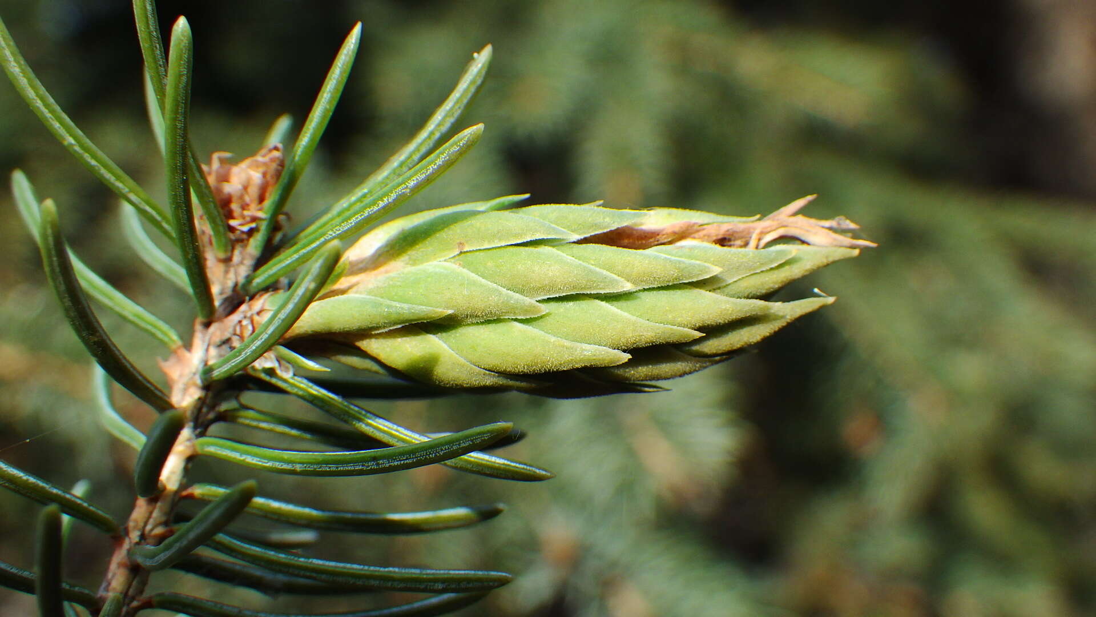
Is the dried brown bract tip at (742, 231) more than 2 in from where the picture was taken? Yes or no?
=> no
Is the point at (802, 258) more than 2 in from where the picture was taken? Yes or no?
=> no
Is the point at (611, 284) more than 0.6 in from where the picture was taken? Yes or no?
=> yes
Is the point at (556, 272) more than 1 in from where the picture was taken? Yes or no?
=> yes
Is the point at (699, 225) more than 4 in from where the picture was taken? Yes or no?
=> no
